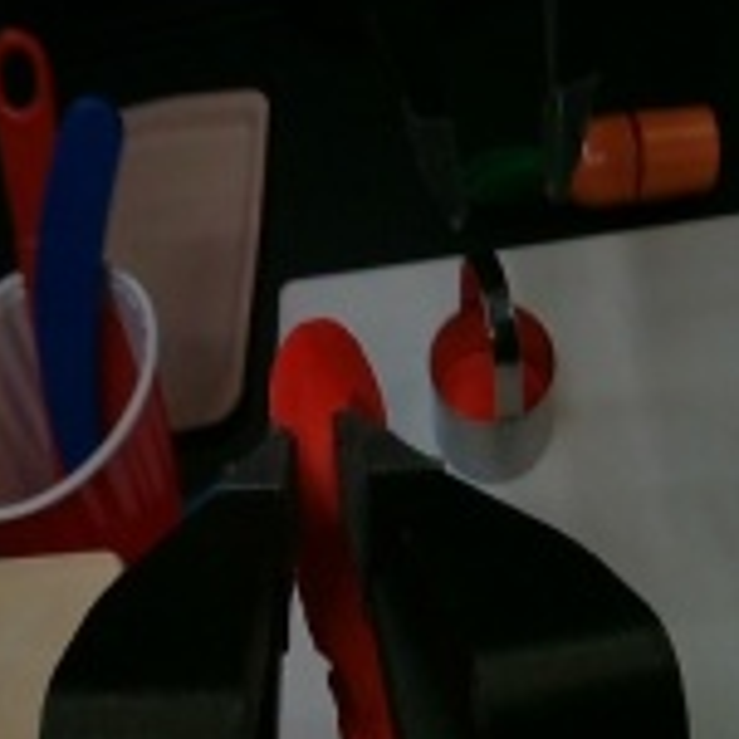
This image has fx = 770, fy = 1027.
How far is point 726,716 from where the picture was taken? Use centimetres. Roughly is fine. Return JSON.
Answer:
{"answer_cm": 30}
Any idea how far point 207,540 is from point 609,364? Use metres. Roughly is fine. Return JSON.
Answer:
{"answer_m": 0.32}
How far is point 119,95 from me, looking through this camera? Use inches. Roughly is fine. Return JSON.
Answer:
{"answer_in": 22}
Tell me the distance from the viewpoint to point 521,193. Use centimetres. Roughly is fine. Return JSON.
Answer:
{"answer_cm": 45}
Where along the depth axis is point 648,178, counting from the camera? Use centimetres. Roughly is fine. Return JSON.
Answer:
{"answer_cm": 42}
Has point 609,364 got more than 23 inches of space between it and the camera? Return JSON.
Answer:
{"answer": false}
